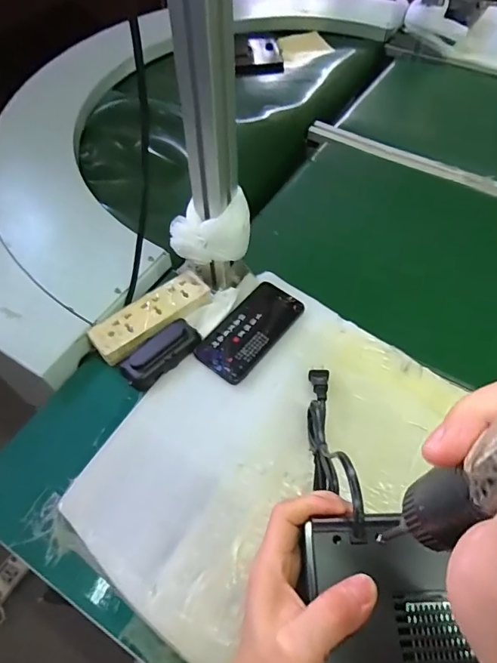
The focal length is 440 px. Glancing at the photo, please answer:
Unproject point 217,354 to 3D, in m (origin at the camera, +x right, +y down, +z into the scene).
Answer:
(-0.040, 0.030, 0.569)

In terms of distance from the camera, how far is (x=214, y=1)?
0.353 m

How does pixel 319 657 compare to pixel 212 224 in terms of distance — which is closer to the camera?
pixel 319 657

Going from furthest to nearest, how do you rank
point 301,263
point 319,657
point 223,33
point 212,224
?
point 301,263
point 212,224
point 223,33
point 319,657

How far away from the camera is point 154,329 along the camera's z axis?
582 millimetres

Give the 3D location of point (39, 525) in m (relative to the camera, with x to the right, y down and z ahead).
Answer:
(-0.224, 0.209, 0.473)

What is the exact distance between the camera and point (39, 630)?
1.105 meters

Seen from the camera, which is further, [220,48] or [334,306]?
[334,306]

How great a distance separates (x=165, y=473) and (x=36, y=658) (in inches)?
38.29

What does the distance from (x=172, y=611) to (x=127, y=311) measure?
1.163ft

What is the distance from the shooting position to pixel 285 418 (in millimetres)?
530

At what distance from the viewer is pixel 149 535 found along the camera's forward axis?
0.466m

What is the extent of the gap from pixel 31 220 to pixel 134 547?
63.7 centimetres

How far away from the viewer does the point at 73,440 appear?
526mm

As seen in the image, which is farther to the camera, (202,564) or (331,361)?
(331,361)

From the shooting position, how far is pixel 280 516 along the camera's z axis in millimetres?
295

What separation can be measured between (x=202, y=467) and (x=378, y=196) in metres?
0.631

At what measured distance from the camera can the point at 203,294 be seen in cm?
61.6

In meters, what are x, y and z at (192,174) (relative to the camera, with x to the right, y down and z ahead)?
(-0.063, -0.177, 0.496)

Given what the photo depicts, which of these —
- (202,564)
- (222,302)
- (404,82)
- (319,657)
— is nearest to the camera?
(319,657)

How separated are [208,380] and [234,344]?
0.059 metres

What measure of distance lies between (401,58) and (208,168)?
0.903m

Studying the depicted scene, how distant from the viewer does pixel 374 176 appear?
33.71 inches
